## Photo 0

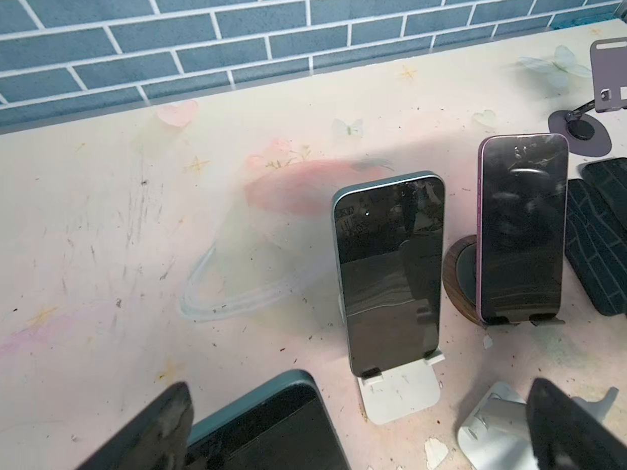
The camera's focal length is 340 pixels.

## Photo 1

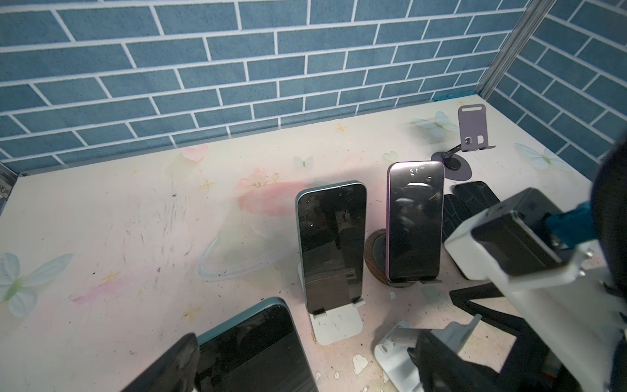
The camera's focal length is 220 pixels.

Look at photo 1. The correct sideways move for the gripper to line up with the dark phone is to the right.
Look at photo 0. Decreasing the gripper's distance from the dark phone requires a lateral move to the right.
